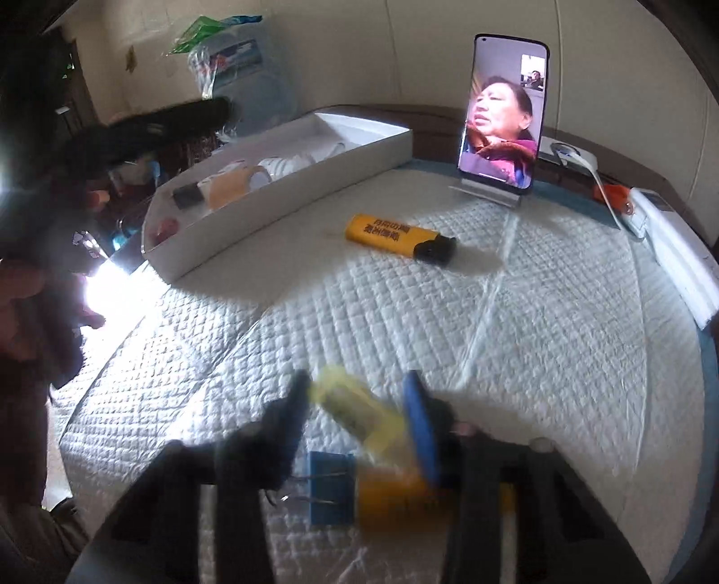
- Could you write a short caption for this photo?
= A gripper reaches over small items on a quilted white pad while a video call plays on a phone behind them.
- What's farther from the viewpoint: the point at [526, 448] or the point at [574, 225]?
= point at [574, 225]
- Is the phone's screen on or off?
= The phone's screen is on.
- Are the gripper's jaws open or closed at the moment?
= The gripper's jaws are open, with a gap between the two tips.
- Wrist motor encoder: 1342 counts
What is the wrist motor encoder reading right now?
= The wrist motor encoder reads 1342 counts.
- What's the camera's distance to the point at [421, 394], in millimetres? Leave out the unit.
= 97
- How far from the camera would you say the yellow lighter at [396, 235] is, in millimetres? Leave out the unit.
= 183
